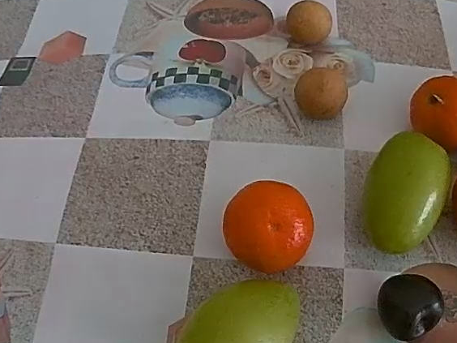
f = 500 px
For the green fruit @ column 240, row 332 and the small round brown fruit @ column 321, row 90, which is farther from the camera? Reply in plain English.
Ranking the green fruit @ column 240, row 332 and the small round brown fruit @ column 321, row 90 by depth, the farther comes out as the small round brown fruit.

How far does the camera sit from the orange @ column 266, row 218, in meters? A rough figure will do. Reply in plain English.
Seen from the camera, the orange @ column 266, row 218 lies at a depth of 0.19 m.

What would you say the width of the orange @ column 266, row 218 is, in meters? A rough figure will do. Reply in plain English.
The estimated width of the orange @ column 266, row 218 is 0.04 m.

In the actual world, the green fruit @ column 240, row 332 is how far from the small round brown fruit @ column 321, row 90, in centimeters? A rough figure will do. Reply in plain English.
The real-world distance between the green fruit @ column 240, row 332 and the small round brown fruit @ column 321, row 90 is approximately 12 cm.

